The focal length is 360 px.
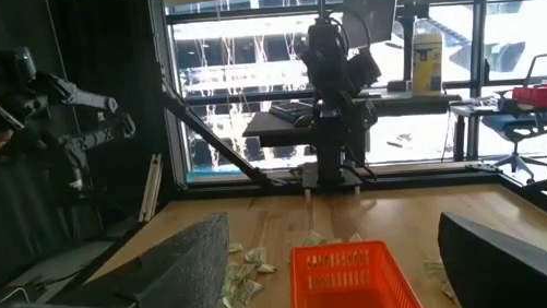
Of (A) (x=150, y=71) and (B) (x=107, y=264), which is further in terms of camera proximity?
(A) (x=150, y=71)

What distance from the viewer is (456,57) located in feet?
8.695

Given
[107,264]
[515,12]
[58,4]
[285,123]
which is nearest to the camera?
[107,264]

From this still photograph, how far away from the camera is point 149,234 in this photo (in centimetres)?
62.0

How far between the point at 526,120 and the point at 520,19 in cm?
91.6

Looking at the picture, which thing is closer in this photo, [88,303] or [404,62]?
[88,303]

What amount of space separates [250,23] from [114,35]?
106.2 cm

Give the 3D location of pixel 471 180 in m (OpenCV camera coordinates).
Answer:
(0.422, 0.057, 0.720)

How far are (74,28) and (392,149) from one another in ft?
6.755

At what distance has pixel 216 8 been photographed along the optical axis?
2.797 meters

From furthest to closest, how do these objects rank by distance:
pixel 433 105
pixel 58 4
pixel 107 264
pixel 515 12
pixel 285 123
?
pixel 515 12, pixel 58 4, pixel 285 123, pixel 433 105, pixel 107 264

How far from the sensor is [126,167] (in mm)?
810

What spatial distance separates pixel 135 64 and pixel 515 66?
2.829 metres

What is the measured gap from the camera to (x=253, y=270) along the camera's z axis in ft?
1.577

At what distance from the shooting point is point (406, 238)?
1.729 ft

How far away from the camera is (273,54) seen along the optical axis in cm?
274.4

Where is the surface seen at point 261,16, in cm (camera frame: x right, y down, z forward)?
(-8.4, -103.1, 271.7)

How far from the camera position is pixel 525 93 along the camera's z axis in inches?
70.05

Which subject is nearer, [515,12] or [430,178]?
[430,178]

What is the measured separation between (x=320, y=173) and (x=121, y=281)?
70.1cm

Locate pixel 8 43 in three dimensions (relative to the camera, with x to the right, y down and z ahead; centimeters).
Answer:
(-119.7, -50.0, 171.7)

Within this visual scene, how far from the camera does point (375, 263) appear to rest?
41.2 centimetres

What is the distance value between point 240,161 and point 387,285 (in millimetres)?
445
